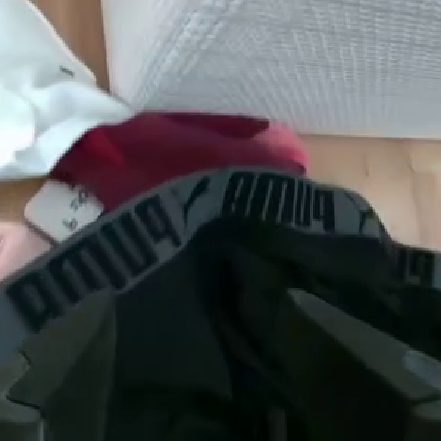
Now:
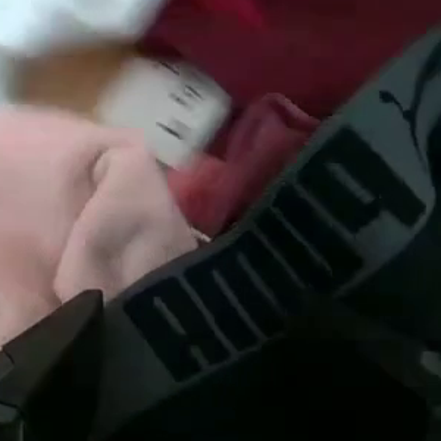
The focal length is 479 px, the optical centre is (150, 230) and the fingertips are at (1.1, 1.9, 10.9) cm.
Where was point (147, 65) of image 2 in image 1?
[56, 184]
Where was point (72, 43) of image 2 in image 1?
[10, 177]
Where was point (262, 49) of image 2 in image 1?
[123, 180]
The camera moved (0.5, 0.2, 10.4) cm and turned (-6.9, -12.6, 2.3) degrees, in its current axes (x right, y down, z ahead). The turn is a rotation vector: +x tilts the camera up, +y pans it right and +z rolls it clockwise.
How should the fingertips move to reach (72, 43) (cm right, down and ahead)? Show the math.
Match in image 1: (10, 177)
Lens distortion: small
Corrected for the turn = (10, 177) rotated by (6.9, 12.6, -2.3) degrees = (114, 124)
Parallax in y = 124 - 43 = 81 px
Pixels from centre = 124 - 230 = -106 px
Depth = (focal length * move down - pixels from centre * move ahead) / parallax = (479 * 0.2 - (-106) * 10.4) / 81 = (95.8 - (-1102.4)) / 81 = 1198.2 / 81 = 14.8 cm
Right of the camera = (x - centre x) * depth / focal length = (72 - 150) * 14.8 / 479 = -2.4 cm
Down from the camera = (y - centre y) * depth / focal length = (43 - 230) * 14.8 / 479 = -5.8 cm
From the fingertips = (right, down, depth) - fingertips = (-2.4, -5.8, 14.8) - (1.1, 1.9, 10.9) = (-3.5, -7.7, 3.9) cm
If I closed now, would that point be between the fingertips? no
